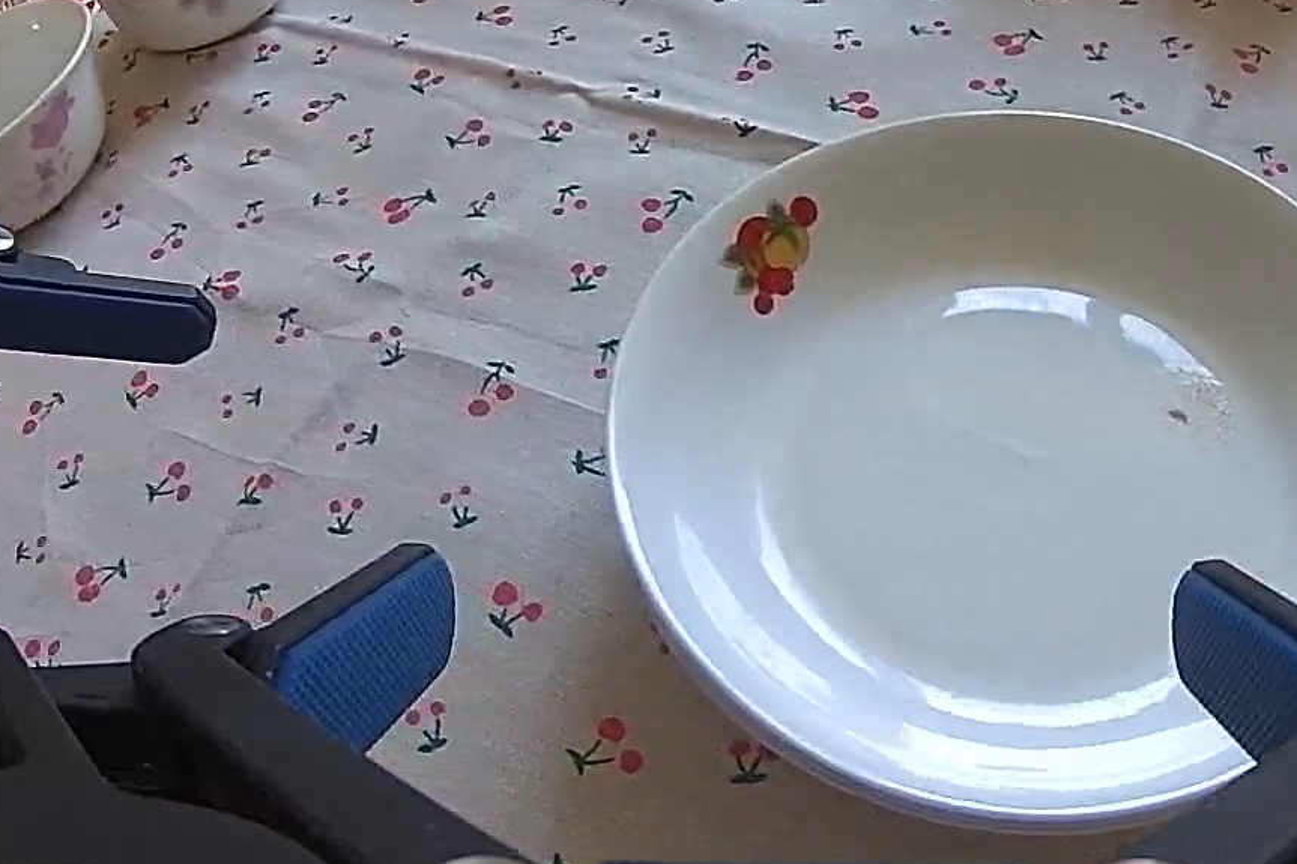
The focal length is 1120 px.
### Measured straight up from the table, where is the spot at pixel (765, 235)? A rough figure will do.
It's 4 centimetres up.

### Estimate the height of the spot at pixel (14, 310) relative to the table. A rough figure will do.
Its height is 11 centimetres.

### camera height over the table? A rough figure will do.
It's 24 centimetres up.

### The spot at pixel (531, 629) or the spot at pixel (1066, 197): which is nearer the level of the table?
The spot at pixel (531, 629) is lower.

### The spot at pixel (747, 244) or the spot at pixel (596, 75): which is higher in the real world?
The spot at pixel (747, 244) is higher.

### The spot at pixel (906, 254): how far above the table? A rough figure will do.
Its height is 2 centimetres.

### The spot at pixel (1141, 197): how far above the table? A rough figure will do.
It's 3 centimetres up.

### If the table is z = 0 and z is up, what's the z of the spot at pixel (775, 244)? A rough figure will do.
Its height is 3 centimetres.

